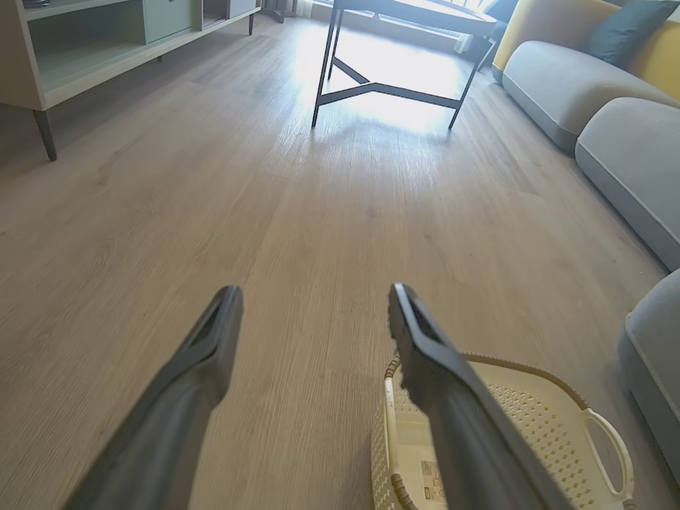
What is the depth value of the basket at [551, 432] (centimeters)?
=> 54
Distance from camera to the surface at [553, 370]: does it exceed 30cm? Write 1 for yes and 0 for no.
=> 1
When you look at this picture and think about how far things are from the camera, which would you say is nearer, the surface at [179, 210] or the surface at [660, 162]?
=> surface at [179, 210]
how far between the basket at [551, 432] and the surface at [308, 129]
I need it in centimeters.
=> 120
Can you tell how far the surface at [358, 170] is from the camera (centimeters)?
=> 122
